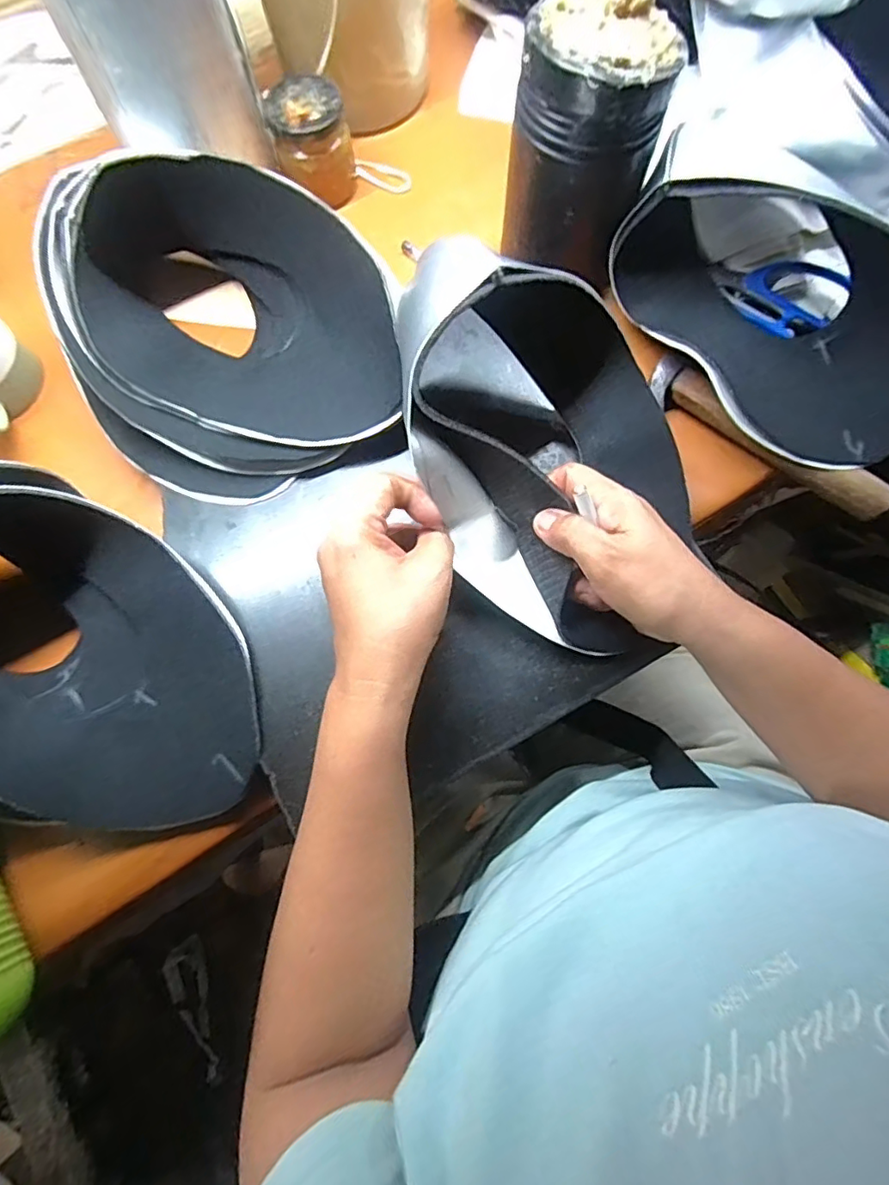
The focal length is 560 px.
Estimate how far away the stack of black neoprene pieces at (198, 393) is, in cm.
38.8
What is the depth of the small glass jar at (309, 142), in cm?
45.2
